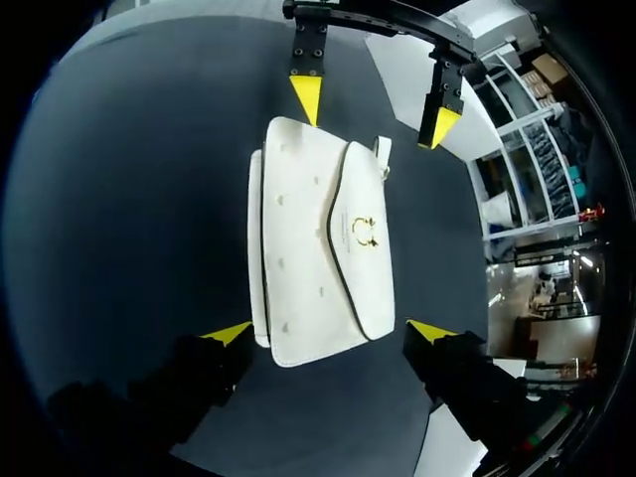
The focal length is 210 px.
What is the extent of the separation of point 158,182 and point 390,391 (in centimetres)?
38.4

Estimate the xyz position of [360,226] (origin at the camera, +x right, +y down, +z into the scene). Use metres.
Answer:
(0.027, -0.018, 0.184)

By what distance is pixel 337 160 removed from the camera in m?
0.184

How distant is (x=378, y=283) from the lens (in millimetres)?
188

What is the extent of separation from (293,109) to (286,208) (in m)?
0.177

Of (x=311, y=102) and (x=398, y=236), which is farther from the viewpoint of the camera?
(x=398, y=236)

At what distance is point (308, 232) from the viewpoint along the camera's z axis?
0.517ft

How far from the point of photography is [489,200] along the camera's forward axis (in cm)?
190.5

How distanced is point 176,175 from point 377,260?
0.214 metres

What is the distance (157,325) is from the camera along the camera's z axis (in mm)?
133

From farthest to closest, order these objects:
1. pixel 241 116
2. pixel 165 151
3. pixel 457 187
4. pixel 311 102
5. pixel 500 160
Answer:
pixel 500 160 → pixel 457 187 → pixel 241 116 → pixel 165 151 → pixel 311 102

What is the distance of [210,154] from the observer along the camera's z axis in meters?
0.178

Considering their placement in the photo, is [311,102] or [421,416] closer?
[311,102]

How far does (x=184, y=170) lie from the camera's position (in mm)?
163

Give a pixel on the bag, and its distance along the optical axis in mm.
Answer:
(307, 248), 155 mm

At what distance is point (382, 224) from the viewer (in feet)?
0.671

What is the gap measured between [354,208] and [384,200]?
0.052m

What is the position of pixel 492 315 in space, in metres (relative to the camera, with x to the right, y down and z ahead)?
(2.509, 1.053, 2.389)
